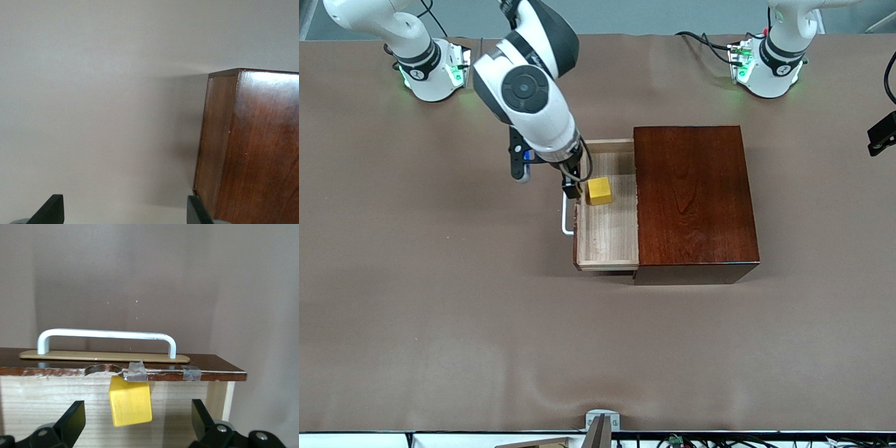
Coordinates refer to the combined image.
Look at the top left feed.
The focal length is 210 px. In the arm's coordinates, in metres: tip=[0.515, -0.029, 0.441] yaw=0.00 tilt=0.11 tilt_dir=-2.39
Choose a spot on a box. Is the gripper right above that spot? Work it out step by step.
Box: pixel (256, 157)
Where the gripper would land: (147, 123)
Offset right in the picture ≈ 0.209 m
Offset up in the picture ≈ -0.033 m
Picture right, in the arm's axes = (cos(yaw), sin(yaw)) = (cos(0.00), sin(0.00)) = (1.000, 0.000)
Picture up, in the arm's axes = (-sin(yaw), cos(yaw)) = (0.000, 1.000)
Move = offset right · picture right + offset up · picture up = 0.209 · (1.000, 0.000) + (-0.033) · (0.000, 1.000) = (0.209, -0.033) m
New position = tip + move = (0.515, -0.029) + (0.209, -0.033) = (0.724, -0.062) m
Distance to move = √(0.209² + (-0.033)²) = 0.212 m
Lined up (within 0.02 m)? 0.212 ≥ 0.02, so no
